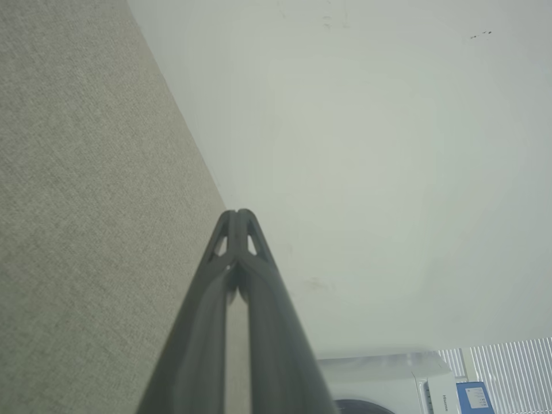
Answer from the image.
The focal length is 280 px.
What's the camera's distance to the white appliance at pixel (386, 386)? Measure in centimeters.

That's 105.1 centimeters.

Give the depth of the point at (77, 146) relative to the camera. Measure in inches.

Somewhere near 7.2 inches.

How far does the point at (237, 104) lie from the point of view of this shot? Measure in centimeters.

Somewhere near 57.6 centimeters.

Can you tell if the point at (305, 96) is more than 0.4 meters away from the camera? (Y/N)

Y

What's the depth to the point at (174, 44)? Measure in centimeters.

50.2 centimeters from the camera.

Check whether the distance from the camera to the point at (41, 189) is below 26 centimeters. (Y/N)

Y

